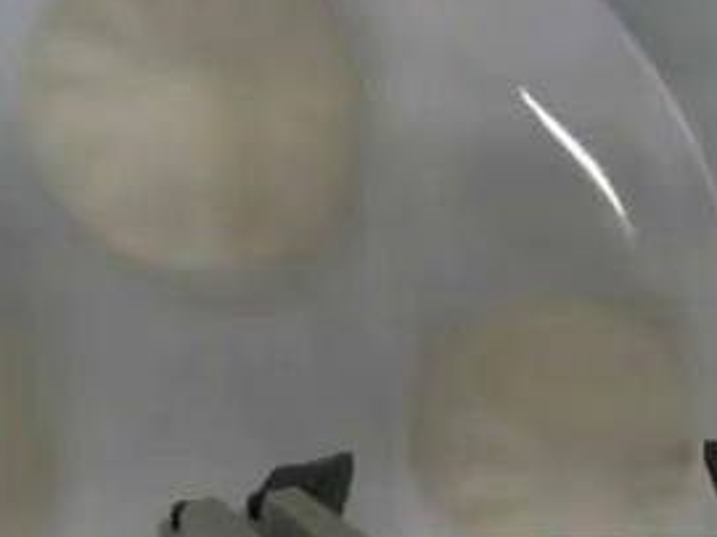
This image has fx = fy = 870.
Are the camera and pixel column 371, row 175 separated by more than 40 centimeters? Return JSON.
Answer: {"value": false}
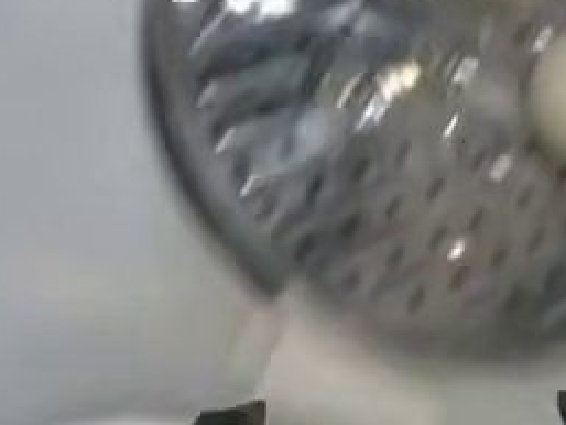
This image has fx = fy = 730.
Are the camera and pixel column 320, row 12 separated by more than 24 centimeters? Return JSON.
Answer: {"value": true}
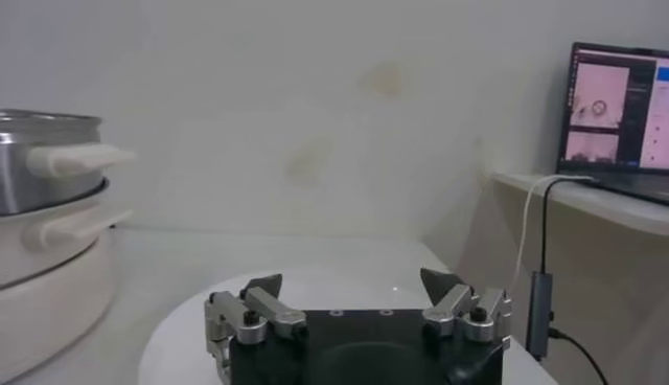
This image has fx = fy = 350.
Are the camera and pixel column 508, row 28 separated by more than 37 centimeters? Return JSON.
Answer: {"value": true}
